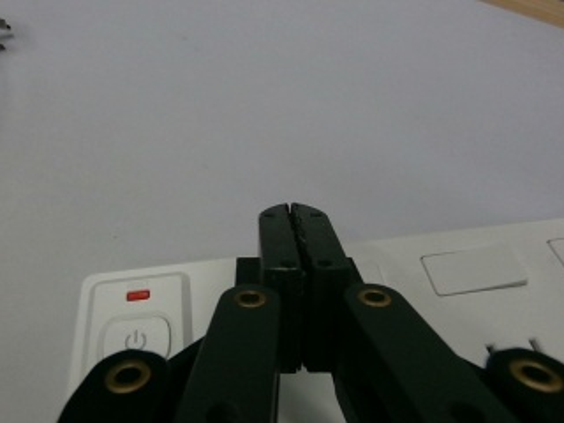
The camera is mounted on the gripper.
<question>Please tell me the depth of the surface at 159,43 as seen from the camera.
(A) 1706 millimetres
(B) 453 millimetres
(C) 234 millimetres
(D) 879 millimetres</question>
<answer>(C)</answer>
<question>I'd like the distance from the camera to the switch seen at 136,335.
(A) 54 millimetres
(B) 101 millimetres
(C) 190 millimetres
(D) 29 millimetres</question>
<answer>(B)</answer>
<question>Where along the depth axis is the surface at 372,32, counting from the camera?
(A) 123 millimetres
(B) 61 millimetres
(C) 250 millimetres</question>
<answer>(C)</answer>
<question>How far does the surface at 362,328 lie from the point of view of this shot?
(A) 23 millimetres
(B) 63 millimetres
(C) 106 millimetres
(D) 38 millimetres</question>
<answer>(B)</answer>
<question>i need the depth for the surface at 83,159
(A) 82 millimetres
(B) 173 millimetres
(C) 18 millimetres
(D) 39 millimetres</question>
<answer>(B)</answer>
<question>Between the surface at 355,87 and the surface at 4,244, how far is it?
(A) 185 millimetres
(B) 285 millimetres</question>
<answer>(A)</answer>
